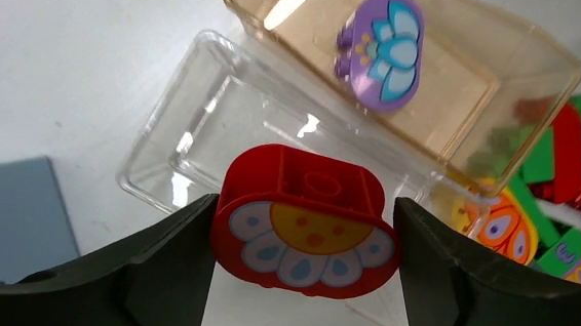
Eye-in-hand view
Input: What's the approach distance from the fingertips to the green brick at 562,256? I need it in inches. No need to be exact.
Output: 1 inch
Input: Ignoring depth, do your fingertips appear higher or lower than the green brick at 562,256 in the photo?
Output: higher
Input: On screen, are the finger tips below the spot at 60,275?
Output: no
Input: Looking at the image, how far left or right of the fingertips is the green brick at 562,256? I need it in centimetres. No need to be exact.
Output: right by 15 centimetres
